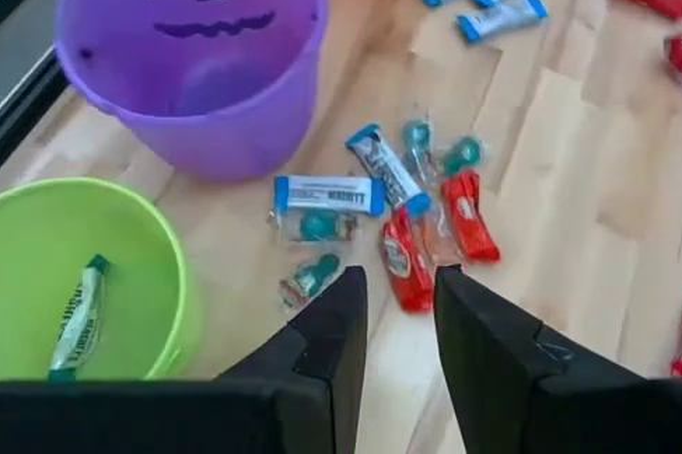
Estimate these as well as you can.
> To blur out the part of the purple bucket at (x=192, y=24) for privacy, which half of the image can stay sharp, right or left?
Right.
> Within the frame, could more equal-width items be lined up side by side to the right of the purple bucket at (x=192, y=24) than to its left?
Yes.
